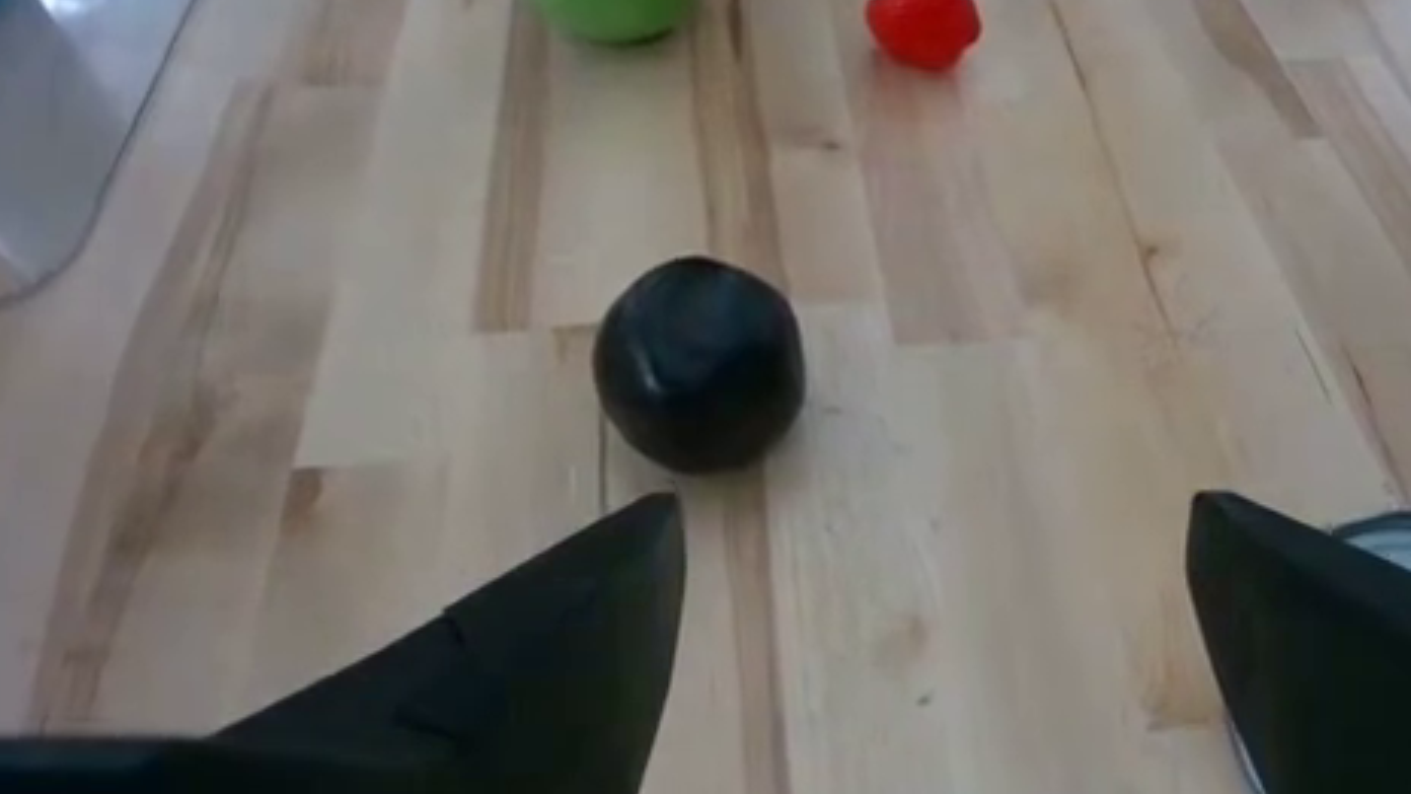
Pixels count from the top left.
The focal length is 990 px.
Let me know whether the black ball near (x=700, y=348) exceeds 9.1 cm in width.

Nope.

